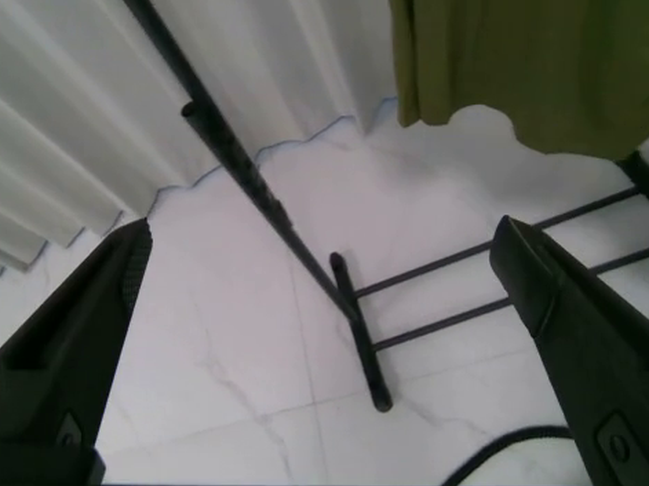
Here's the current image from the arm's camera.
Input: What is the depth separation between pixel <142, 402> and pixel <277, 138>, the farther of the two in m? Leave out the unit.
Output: 0.27
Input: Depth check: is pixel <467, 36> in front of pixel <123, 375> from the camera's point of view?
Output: Yes
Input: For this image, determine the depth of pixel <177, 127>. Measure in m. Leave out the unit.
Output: 1.30
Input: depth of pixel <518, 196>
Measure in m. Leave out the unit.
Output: 1.17
